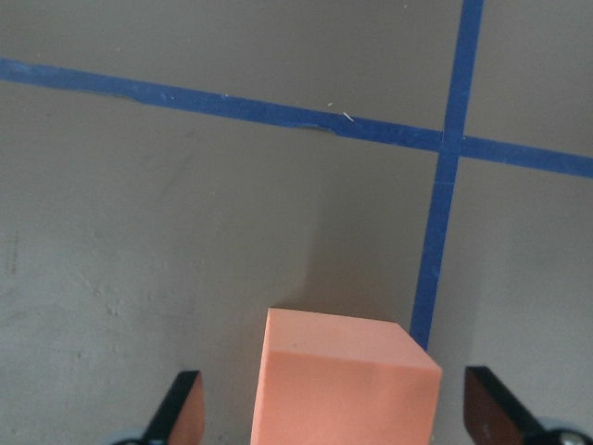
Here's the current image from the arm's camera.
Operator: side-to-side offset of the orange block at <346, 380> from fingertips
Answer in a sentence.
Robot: The arm's lateral step to align the jaws with the orange block at <346, 380> is 0.2 inches to the right.
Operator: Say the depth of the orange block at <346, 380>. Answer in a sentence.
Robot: The orange block at <346, 380> appears at a camera distance of 5.8 inches.
